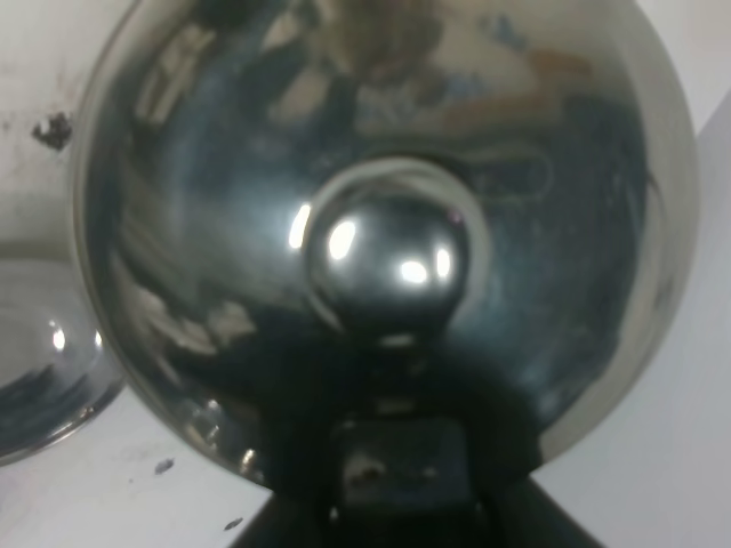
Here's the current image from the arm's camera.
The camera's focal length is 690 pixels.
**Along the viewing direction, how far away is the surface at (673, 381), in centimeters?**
About 44.1 cm

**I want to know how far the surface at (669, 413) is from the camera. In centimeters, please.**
About 44.5 cm

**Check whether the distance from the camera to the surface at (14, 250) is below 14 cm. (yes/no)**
No

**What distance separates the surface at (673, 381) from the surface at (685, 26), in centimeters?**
About 22.0 cm

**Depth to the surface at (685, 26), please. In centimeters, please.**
About 32.8 cm

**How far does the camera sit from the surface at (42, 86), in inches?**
About 7.0 in

